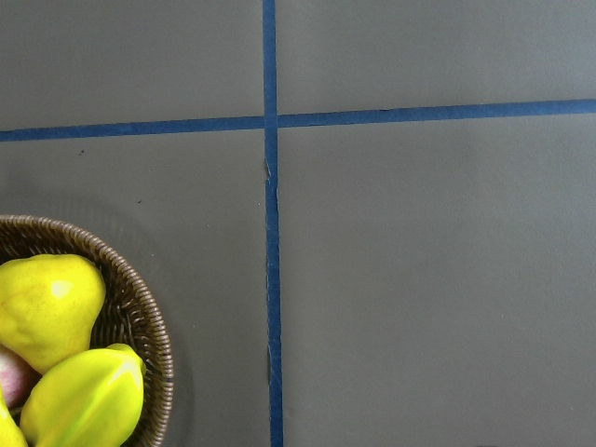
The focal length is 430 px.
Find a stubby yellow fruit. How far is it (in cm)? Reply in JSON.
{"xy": [52, 293], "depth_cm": 27.9}
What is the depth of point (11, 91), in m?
0.363
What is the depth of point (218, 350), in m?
0.342
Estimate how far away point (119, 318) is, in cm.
33.7
